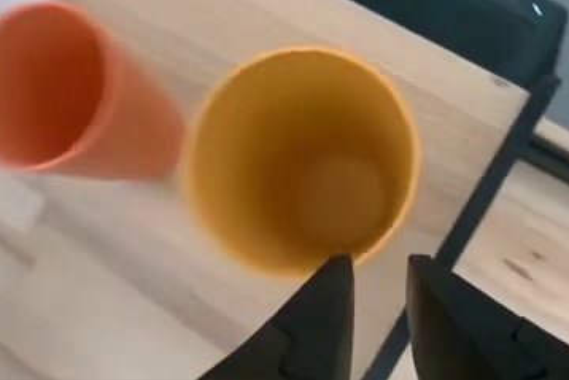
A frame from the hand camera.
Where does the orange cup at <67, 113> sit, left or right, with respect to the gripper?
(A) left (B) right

A

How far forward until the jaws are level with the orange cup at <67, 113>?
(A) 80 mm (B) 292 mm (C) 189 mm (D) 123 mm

C

